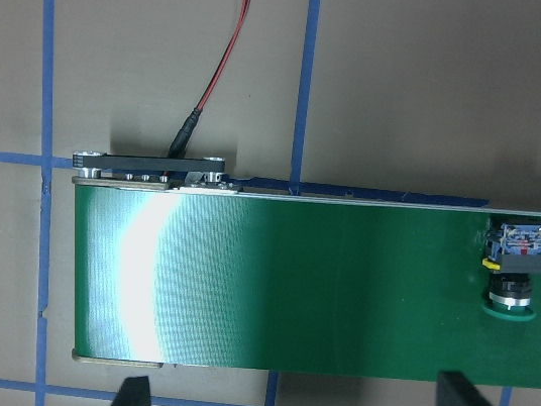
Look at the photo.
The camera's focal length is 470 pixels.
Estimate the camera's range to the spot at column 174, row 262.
15.3 inches

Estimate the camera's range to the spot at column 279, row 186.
17.8 inches

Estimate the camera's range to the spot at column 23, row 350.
18.6 inches

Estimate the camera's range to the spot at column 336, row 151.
17.6 inches

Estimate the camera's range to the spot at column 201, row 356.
15.7 inches

